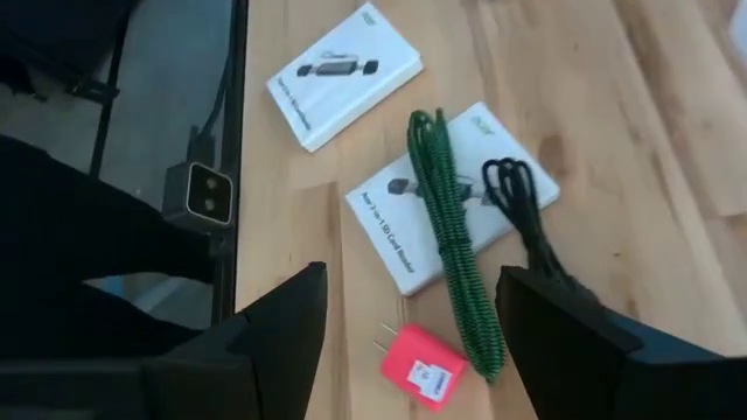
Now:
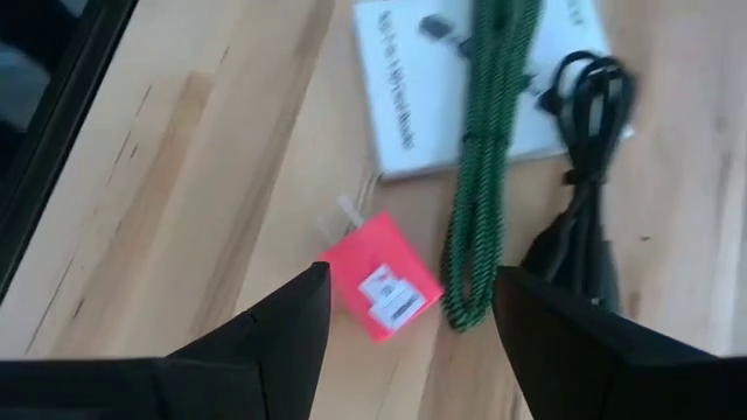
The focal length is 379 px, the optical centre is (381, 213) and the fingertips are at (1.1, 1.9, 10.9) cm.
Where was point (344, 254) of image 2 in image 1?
[392, 361]
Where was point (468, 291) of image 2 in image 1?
[480, 349]
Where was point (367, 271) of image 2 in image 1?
[409, 367]
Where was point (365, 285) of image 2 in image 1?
[411, 376]
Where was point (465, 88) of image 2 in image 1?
[428, 217]
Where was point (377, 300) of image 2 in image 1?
[422, 383]
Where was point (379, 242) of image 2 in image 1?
[409, 345]
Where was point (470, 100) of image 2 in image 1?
[433, 225]
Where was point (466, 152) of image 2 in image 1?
[444, 259]
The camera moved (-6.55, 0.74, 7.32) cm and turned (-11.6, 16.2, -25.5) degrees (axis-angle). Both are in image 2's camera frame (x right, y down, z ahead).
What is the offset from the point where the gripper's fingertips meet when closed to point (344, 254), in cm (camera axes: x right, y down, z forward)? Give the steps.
Same point in image 1: (392, 361)
Lens distortion: small
Without the rotation = (392, 361) rotated by (11.6, -16.2, 25.5) degrees = (239, 252)
Disparity in x = 239 - 344 = -105 px
Pixels from centre = 239 - 381 = -142 px
Depth = (focal length * move right - pixels from centre * move ahead) / disparity = (379 * (-6.55) - (-142) * 7.32) / (-105) = (-2482.45 - (-1039.44)) / (-105) = -1443.01 / (-105) = 13.7 cm
Right of the camera = (x - centre x) * depth / focal length = (344 - 381) * 13.7 / 379 = -1.3 cm
Down from the camera = (y - centre y) * depth / focal length = (254 - 213) * 13.7 / 379 = 1.5 cm
From the fingertips = (right, down, depth) - fingertips = (-1.3, 1.5, 13.7) - (1.1, 1.9, 10.9) = (-2.4, -0.4, 2.8) cm
Between the fingers? no
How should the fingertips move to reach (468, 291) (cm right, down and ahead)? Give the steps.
Same point in image 1: (480, 349)
Lens distortion: small
Without the rotation = (480, 349) rotated by (11.6, -16.2, 25.5) degrees = (324, 272)
Disparity in x = 324 - 468 = -144 px
Pixels from centre = 324 - 381 = -57 px
Depth = (focal length * move right - pixels from centre * move ahead) / disparity = (379 * (-6.55) - (-57) * 7.32) / (-144) = (-2482.45 - (-417.24)) / (-144) = -2065.21 / (-144) = 14.3 cm
Right of the camera = (x - centre x) * depth / focal length = (468 - 381) * 14.3 / 379 = 3.3 cm
Down from the camera = (y - centre y) * depth / focal length = (291 - 213) * 14.3 / 379 = 2.9 cm
From the fingertips = (right, down, depth) - fingertips = (3.3, 2.9, 14.3) - (1.1, 1.9, 10.9) = (2.2, 1.0, 3.4) cm
Between the fingers? no
